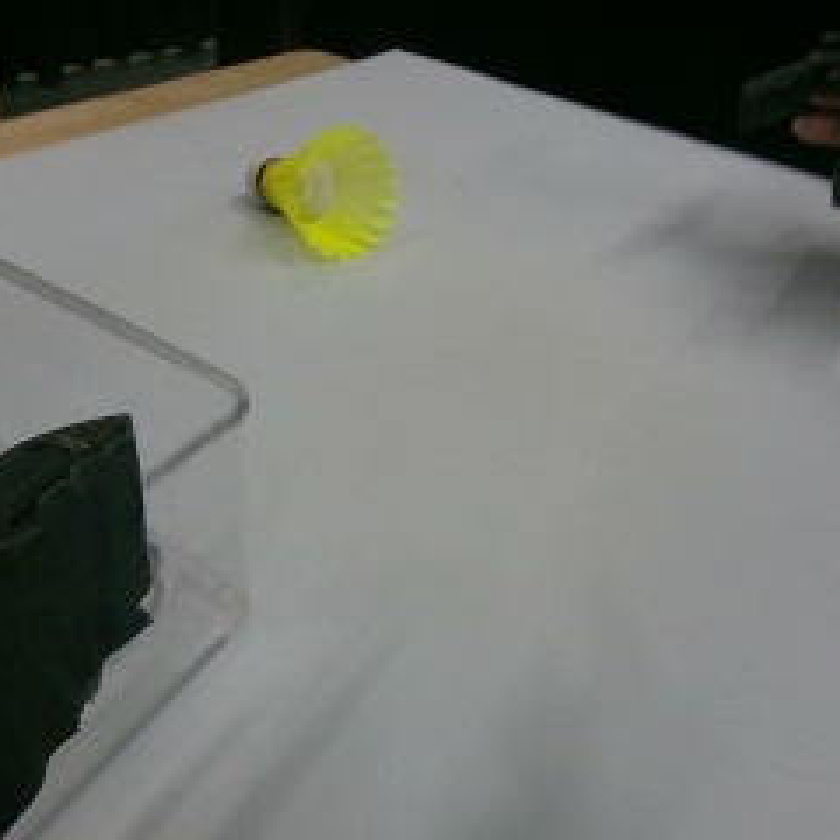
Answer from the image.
What is the depth value of the yellow shuttlecock (mm)? Format: JSON
Answer:
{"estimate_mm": 384}
Determine the physical width of the yellow shuttlecock. Measure in mm. Format: JSON
Answer:
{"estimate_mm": 59}
